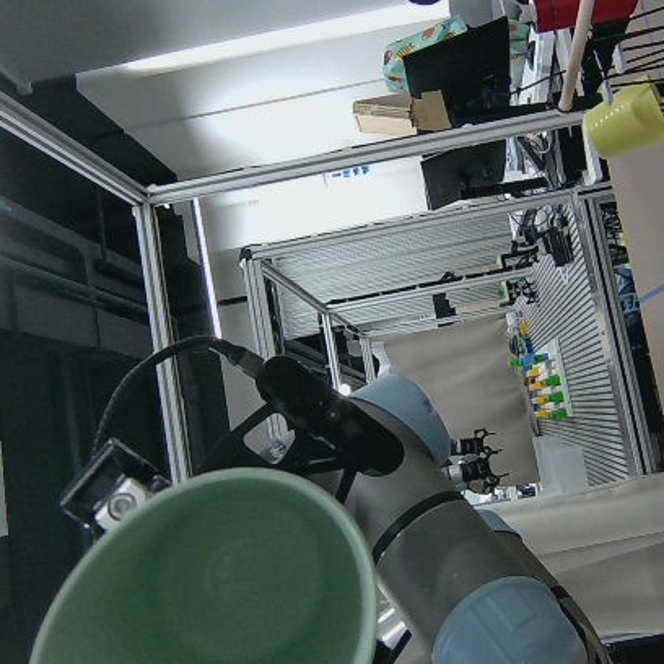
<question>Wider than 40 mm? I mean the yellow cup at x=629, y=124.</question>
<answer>yes</answer>
